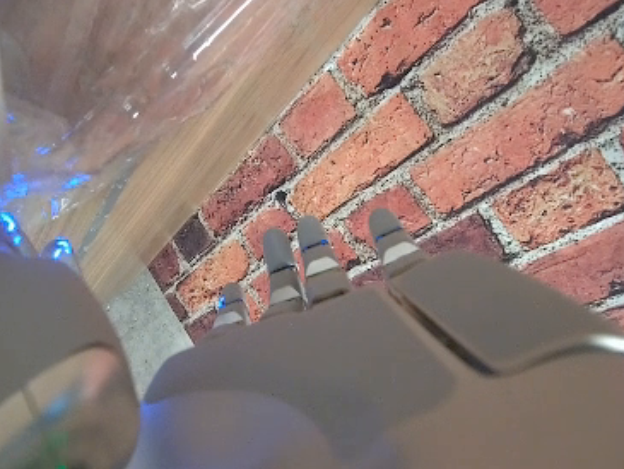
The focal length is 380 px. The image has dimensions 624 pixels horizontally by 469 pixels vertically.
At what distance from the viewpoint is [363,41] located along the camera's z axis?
0.419 meters

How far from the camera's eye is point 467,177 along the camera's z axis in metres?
0.435

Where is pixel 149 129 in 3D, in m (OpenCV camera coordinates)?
(-0.106, -0.063, 0.230)

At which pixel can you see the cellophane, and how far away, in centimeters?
[113, 29], 13.7 centimeters

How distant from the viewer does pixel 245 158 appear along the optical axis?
53.5 centimetres

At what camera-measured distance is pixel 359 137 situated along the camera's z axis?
456mm

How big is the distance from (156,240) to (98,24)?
46.5 centimetres

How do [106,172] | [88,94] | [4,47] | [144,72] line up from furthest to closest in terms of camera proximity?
[106,172]
[144,72]
[88,94]
[4,47]

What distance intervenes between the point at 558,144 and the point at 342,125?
194 millimetres

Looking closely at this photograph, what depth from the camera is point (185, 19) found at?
6.73 inches

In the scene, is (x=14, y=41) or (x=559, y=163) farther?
(x=559, y=163)

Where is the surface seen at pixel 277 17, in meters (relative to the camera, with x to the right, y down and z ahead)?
(-0.024, -0.130, 0.247)

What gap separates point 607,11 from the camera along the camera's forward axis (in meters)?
0.354

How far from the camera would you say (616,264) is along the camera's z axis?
425mm

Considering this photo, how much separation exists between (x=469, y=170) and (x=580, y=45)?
0.393 ft

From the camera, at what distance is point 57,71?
12.9 centimetres

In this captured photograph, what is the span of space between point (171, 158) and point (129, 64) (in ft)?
0.488

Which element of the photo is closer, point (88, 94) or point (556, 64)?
point (88, 94)
